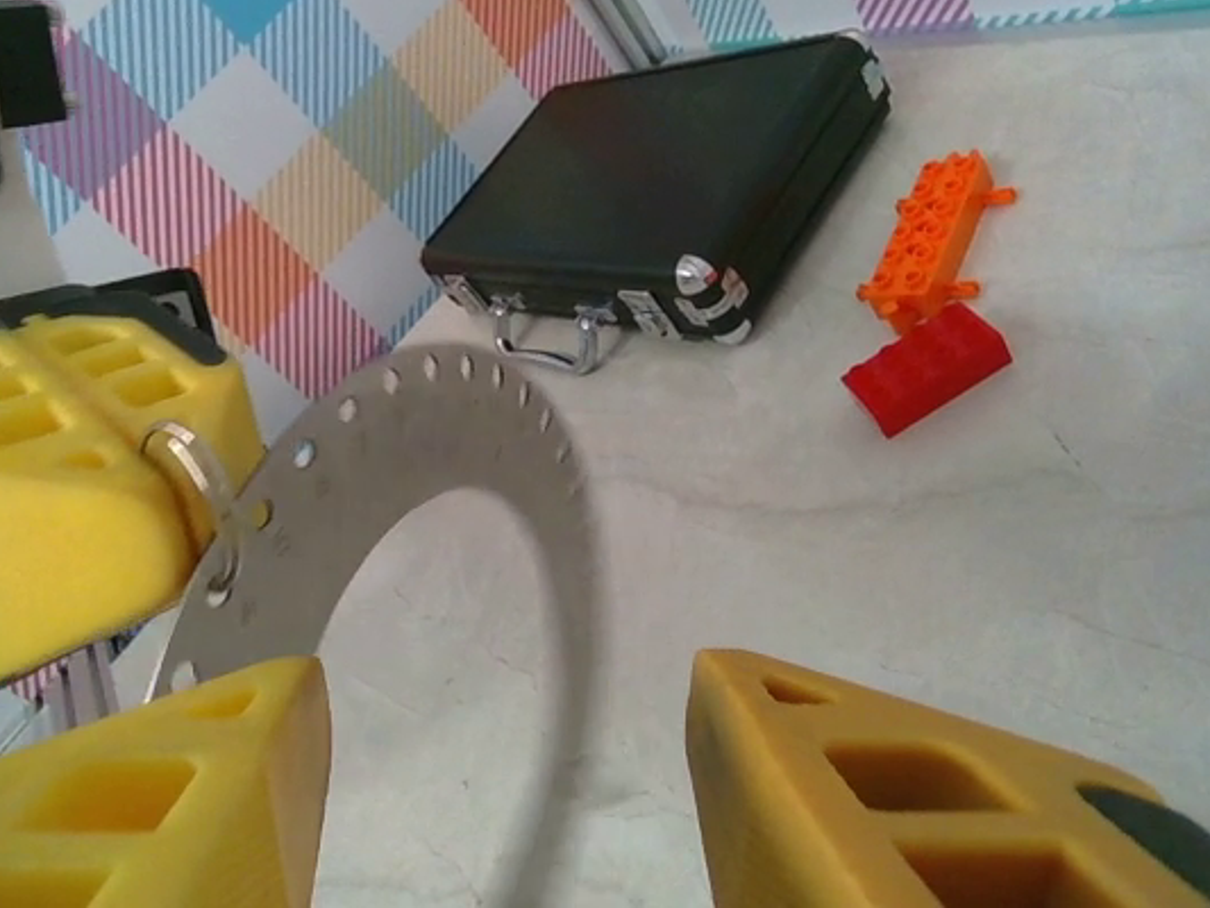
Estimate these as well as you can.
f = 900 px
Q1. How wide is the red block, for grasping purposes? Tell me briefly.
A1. It measures about 1.3 in.

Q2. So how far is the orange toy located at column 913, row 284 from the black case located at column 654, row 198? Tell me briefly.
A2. About 6.5 in.

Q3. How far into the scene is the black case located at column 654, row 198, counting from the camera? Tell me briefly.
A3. Approximately 21.3 in.

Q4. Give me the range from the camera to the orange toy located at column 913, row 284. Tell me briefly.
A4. Around 16.9 in.

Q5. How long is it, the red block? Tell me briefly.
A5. Roughly 2.5 in.

